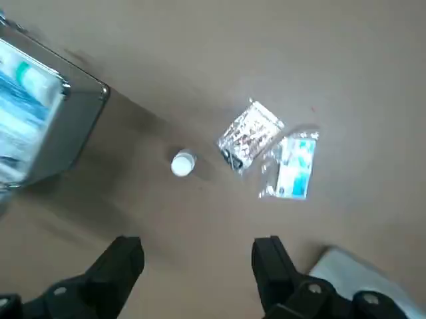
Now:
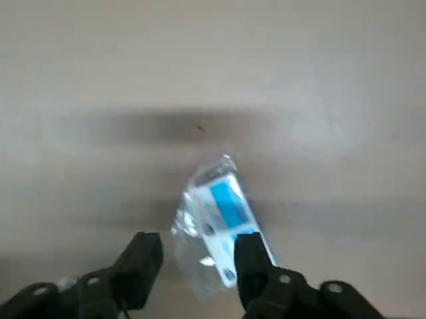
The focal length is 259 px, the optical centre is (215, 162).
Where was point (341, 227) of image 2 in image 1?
[351, 185]
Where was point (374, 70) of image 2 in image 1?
[404, 116]
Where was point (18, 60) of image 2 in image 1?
[232, 22]
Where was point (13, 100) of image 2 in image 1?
[217, 42]
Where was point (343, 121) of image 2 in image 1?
[378, 134]
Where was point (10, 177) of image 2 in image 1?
[191, 84]
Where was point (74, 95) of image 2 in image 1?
[252, 56]
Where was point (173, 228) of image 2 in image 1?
[268, 151]
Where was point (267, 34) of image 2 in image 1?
[366, 74]
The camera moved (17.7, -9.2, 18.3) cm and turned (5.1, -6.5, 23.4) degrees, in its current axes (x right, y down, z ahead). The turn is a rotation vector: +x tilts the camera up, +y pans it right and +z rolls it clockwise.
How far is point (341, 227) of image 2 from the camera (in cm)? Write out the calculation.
In image 1: (351, 185)
Lens distortion: small
Without the rotation = (351, 185) rotated by (-5.1, 6.5, -23.4) degrees = (393, 144)
Shift in y = 144 - 227 = -83 px
Pixels from centre = 144 - 162 = -18 px
Depth = (focal length · move down - pixels from centre · move ahead) / shift = (259 · (-9.2) - (-18) · 18.3) / (-83) = (-2382.8 - (-329.4)) / (-83) = -2053.4 / (-83) = 24.7 cm
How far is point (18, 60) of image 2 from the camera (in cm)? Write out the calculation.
In image 1: (232, 22)
Lens distortion: small
Without the rotation = (232, 22) rotated by (-5.1, 6.5, -23.4) degrees = (209, 49)
Shift in x = 209 - 18 = 191 px
Pixels from centre = 209 - 215 = -6 px
Depth = (focal length · move right - pixels from centre · move ahead) / shift = (259 · 17.7 - (-6) · 18.3) / 191 = (4584.3 - (-109.8)) / 191 = 4694.1 / 191 = 24.6 cm
